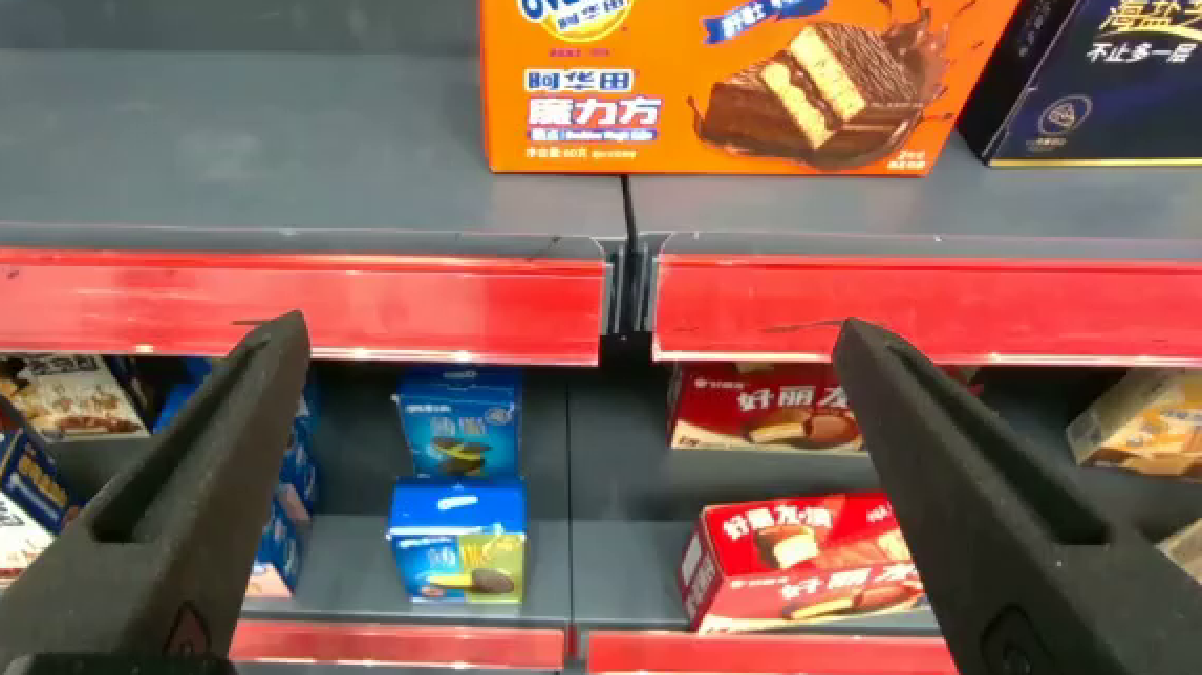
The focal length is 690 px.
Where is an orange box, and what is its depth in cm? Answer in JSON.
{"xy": [659, 76], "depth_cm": 25.4}
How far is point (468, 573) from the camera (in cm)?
54.4
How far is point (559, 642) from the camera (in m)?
0.588
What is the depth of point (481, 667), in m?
0.592
